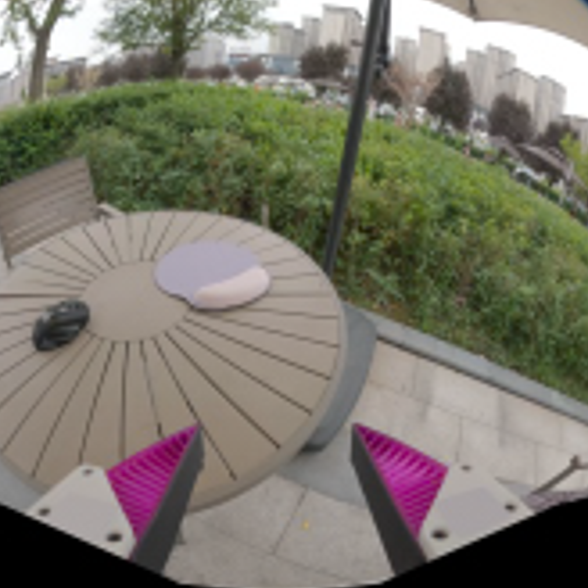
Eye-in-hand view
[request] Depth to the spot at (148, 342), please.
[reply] 47.4cm
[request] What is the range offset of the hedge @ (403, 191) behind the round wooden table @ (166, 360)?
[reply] 115.5cm
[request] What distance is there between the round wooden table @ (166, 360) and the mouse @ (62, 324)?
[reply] 20.0cm
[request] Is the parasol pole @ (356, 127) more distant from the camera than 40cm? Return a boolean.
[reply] true
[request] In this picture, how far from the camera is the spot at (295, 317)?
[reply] 58.1cm
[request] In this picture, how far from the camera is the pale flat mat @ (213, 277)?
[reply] 63.3cm
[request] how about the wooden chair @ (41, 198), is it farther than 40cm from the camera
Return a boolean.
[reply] true
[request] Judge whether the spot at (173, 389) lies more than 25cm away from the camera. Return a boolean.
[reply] true
